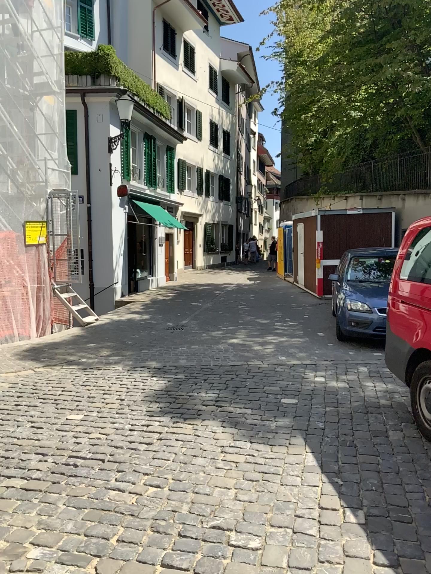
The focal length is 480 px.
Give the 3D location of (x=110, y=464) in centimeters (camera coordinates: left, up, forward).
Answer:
(75, -126, 338)

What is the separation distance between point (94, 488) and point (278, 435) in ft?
5.28

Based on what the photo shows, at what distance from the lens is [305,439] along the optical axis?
3.88 meters

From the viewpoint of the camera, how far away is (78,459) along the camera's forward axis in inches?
135

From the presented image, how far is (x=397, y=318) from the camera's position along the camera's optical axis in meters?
4.43

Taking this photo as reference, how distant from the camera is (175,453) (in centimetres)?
360

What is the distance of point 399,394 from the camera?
16.1 feet

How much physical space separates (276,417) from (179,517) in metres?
1.82

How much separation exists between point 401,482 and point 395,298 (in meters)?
1.88

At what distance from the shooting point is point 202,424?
13.8 ft

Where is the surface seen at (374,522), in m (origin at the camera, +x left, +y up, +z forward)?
(-0.89, -1.33, 2.68)

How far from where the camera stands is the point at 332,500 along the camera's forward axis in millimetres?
2914

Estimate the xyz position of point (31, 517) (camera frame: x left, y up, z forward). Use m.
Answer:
(1.03, -1.30, 2.67)

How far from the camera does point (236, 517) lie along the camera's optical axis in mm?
2738

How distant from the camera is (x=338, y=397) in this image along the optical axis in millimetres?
4852
